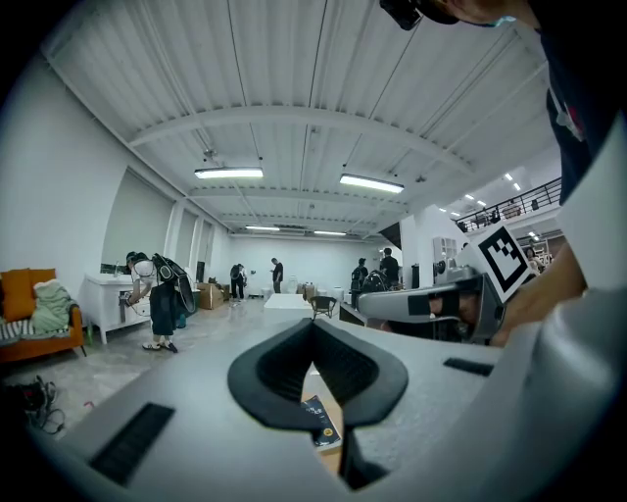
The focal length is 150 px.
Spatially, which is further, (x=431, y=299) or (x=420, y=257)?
(x=420, y=257)

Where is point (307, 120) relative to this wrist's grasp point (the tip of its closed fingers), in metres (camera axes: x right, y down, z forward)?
(-0.068, -1.418, 1.172)

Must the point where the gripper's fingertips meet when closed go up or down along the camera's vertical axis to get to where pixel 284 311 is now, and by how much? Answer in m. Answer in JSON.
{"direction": "down", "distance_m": 0.885}

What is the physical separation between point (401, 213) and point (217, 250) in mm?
6018

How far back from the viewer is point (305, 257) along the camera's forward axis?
511.9cm

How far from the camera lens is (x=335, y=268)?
5247mm

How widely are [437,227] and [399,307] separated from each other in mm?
5597

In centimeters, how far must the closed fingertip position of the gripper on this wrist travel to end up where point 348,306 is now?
164.6

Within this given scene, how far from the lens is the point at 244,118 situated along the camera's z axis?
1.19 meters

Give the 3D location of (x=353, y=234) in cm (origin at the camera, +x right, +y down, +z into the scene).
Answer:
(148.8, -49.8, 532.6)

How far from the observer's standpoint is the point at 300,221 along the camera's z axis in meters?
4.73

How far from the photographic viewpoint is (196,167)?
2106 millimetres

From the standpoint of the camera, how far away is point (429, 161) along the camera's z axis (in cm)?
186.7

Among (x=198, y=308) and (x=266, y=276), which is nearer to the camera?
(x=198, y=308)

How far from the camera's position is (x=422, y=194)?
2929 millimetres

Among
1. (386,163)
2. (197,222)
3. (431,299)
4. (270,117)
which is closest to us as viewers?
(431,299)

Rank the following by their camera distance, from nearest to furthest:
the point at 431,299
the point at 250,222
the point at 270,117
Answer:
the point at 431,299 < the point at 270,117 < the point at 250,222

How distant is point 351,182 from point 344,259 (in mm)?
3389

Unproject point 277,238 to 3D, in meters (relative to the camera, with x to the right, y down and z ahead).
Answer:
(-1.224, -0.335, 5.079)

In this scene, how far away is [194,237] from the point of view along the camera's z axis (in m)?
3.54

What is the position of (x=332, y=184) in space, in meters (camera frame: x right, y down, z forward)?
(0.411, -1.319, 2.914)

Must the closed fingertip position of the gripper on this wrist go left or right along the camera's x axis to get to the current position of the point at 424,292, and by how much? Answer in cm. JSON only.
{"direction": "right", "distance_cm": 10.3}

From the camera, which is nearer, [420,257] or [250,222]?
[420,257]

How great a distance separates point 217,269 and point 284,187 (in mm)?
3739

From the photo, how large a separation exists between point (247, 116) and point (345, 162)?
1.61 m

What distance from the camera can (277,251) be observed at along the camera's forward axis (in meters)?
5.04

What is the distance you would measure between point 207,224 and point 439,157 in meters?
5.94
